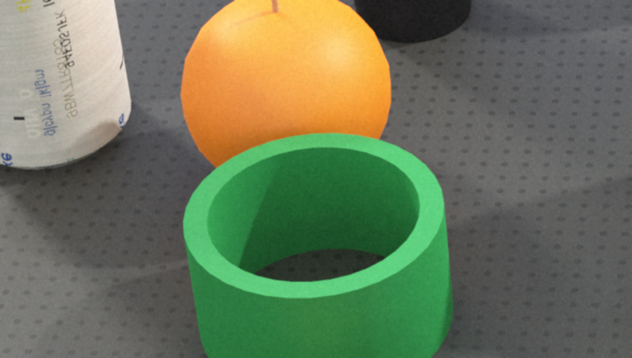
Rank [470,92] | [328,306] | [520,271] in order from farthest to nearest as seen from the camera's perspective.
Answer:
[470,92] → [520,271] → [328,306]

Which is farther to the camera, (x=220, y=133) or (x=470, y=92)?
(x=470, y=92)

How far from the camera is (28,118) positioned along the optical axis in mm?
1112

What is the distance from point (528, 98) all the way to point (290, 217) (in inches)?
5.03

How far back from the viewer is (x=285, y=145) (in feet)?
3.450

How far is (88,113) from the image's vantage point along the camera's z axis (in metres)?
1.119

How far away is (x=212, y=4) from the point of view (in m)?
1.213

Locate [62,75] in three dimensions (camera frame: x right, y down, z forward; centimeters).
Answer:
(-9.7, -4.0, 110.3)

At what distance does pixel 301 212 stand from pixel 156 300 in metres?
0.063

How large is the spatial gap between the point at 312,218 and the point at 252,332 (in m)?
0.082

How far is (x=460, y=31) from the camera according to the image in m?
1.181

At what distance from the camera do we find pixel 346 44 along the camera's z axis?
1.069 m

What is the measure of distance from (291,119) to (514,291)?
10.3 centimetres

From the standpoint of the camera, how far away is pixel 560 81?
114.7 cm

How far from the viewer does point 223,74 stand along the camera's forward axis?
106.6cm

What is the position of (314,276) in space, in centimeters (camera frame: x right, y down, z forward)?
(0.0, 3.6, 106.6)

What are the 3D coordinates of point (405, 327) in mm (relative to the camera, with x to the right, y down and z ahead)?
(31, 52, 1005)

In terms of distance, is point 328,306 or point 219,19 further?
point 219,19

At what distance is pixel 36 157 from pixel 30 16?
0.067 meters

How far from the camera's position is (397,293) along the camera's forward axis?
3.261ft

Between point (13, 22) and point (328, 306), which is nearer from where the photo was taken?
point (328, 306)

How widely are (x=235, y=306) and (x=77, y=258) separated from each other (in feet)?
0.364

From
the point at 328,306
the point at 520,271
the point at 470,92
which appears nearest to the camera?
the point at 328,306
